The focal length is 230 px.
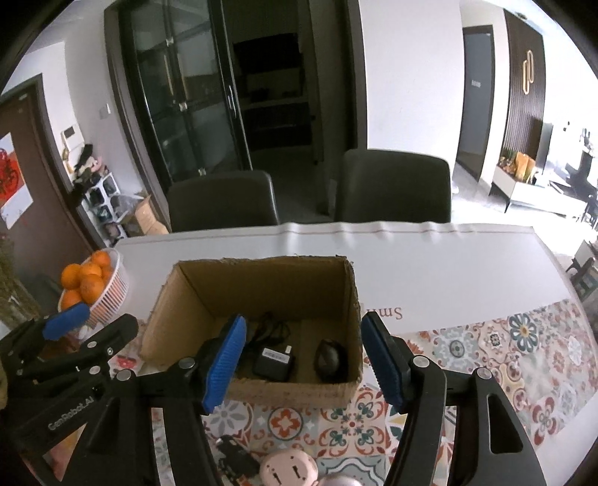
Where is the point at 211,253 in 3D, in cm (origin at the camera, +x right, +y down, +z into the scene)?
(-22.0, -1.0, 52.9)

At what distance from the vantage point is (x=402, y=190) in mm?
645

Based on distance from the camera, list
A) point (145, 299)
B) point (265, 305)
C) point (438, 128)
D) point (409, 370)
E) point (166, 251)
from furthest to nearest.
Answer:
point (438, 128) → point (166, 251) → point (145, 299) → point (265, 305) → point (409, 370)

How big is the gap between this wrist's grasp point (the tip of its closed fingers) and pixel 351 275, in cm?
12.5

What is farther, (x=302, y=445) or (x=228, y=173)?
(x=228, y=173)

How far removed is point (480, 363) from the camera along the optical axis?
26.4 cm

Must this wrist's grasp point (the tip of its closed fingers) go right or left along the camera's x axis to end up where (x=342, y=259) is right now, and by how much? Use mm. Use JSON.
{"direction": "right", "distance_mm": 45}

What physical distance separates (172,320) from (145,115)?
5.324ft

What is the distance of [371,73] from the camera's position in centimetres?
85.6

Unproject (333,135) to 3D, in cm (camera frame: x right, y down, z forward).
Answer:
(20.0, -78.8, 133.9)

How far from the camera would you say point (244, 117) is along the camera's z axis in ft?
8.536

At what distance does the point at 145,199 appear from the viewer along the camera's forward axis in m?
1.407

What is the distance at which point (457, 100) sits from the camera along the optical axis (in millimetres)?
857

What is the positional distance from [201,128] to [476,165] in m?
3.300

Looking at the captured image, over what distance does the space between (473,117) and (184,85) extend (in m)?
3.592

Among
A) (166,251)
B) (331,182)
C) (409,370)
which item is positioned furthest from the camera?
(331,182)

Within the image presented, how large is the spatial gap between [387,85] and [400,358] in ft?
4.282

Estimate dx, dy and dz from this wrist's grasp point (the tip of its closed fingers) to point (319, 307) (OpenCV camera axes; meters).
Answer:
(0.023, 0.036, 0.198)

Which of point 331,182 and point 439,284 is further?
point 331,182

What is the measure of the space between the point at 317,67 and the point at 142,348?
4.953ft

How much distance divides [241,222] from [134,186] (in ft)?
4.757

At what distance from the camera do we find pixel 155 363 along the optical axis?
185 mm

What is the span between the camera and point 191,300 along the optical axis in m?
0.313

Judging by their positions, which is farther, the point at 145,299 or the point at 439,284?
the point at 145,299

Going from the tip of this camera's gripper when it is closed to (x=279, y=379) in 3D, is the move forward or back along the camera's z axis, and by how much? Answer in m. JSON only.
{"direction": "forward", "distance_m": 0.145}

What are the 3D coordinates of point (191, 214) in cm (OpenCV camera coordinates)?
(-33.8, -13.0, 63.5)

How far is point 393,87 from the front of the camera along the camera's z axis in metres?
0.893
